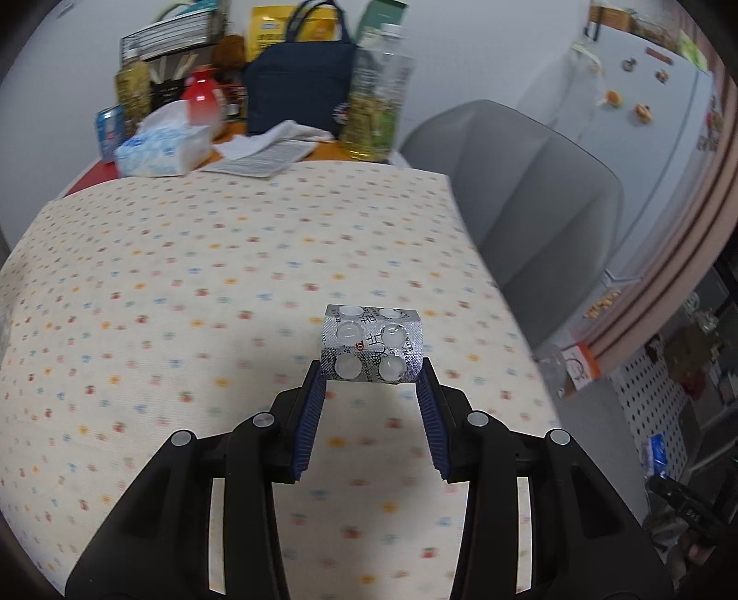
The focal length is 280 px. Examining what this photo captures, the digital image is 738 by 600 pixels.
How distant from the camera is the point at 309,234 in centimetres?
26.2

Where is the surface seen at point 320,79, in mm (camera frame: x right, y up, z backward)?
(-78, 352, -358)

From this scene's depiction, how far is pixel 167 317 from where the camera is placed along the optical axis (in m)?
0.174

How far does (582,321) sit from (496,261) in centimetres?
67.6

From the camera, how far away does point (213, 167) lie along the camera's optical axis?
320 millimetres

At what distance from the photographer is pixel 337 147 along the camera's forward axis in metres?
0.431

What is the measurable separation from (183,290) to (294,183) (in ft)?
0.635

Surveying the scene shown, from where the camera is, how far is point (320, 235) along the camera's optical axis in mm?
264

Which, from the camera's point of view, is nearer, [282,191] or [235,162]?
[282,191]

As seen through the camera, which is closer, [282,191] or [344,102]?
[282,191]

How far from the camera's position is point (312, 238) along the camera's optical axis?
25.9 cm

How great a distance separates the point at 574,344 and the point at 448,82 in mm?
1237

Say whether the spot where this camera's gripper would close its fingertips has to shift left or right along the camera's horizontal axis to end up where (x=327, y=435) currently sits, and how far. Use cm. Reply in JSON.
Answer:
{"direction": "left", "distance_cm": 2.3}

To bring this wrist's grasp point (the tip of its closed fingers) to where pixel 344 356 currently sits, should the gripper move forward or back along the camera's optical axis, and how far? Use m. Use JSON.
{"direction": "back", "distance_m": 0.020}

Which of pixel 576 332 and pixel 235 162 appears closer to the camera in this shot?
pixel 235 162

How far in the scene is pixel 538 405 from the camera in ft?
0.607

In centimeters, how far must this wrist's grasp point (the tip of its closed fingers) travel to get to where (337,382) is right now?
5.1

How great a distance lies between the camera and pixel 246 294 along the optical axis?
0.203m

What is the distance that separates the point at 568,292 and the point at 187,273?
0.516 m

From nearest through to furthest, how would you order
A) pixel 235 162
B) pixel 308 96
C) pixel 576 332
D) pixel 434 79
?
pixel 235 162 < pixel 308 96 < pixel 434 79 < pixel 576 332

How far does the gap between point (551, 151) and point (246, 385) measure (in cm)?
60.4

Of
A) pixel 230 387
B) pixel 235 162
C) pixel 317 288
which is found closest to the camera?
pixel 230 387

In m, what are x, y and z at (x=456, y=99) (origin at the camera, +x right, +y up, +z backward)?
(0.279, 0.623, -0.709)

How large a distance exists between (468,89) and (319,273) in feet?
2.813

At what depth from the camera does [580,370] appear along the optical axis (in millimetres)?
1009

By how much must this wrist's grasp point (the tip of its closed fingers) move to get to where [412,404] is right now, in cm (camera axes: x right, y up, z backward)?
(2.8, -3.5, -4.2)

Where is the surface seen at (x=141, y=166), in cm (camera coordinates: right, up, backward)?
(-31.8, 18.1, -26.9)
